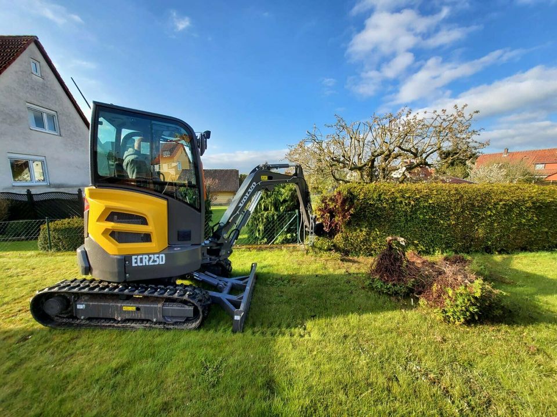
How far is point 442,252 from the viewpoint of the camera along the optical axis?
658 cm

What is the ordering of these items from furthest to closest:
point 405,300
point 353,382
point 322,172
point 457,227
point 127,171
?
point 322,172 → point 457,227 → point 405,300 → point 127,171 → point 353,382

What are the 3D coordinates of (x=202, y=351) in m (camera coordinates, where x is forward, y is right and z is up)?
(2.62, -0.89, -1.66)

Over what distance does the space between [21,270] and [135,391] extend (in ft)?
19.4

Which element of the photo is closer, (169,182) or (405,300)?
(169,182)

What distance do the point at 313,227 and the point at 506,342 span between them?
156 inches

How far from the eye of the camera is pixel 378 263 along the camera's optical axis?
444 centimetres

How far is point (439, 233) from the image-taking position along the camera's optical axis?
6543mm

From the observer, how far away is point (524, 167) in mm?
23797

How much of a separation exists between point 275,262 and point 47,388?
4.28 meters

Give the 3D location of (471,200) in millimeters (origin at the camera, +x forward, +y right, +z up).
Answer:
(6465, 5534, 224)

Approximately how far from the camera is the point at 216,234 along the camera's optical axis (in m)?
4.19

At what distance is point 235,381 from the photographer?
223cm

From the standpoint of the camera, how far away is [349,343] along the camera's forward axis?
109 inches

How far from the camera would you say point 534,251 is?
6707 mm

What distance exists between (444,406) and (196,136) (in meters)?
4.09

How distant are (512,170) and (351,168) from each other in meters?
22.7

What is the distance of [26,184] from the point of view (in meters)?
10.7

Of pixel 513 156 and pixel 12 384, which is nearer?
pixel 12 384

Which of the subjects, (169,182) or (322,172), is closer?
(169,182)

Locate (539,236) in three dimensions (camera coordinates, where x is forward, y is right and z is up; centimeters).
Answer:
(668, 771, -81)

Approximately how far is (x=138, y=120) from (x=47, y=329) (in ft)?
10.2

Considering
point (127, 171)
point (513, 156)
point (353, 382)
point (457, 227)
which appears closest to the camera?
point (353, 382)
